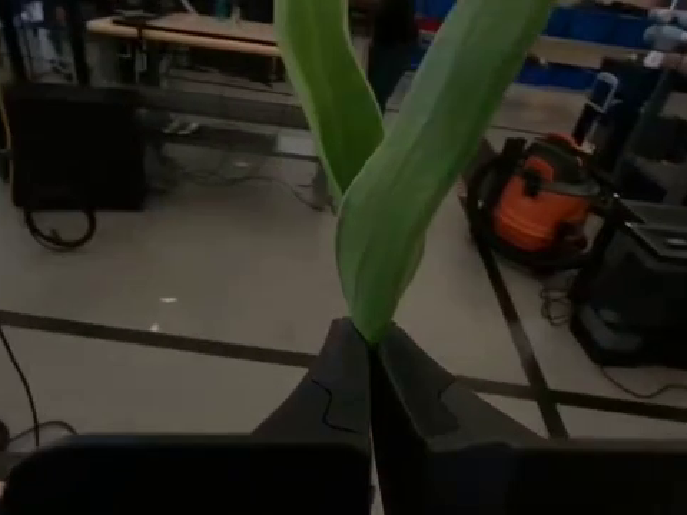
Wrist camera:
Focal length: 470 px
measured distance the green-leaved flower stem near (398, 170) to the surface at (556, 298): 2.43 m
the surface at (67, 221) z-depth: 2.19 m
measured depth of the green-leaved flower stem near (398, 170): 0.09 m
